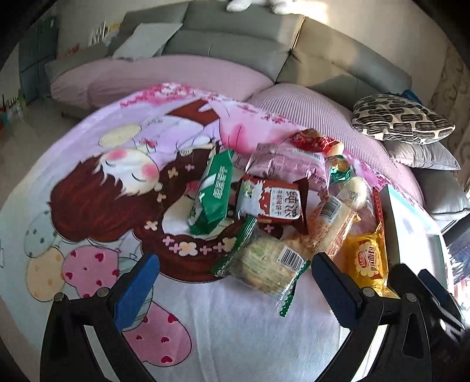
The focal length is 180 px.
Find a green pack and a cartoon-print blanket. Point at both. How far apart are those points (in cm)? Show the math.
Green pack: at (213, 194), depth ≈ 15.6 cm
Cartoon-print blanket: at (88, 188), depth ≈ 16.0 cm
Gap across the image ≈ 15.2 cm
Depth gap = 16.0 - 15.6 = 0.4 cm
Total distance = sqrt(gap across the image^2 + depth gap^2) = sqrt(15.2^2 + 0.4^2) = 15.2 cm
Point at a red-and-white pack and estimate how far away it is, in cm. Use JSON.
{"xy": [270, 203], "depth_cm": 17.8}
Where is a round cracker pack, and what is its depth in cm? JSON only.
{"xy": [264, 264], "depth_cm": 14.5}
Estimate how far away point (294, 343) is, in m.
0.119
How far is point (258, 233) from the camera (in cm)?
16.1
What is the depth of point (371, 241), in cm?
15.3
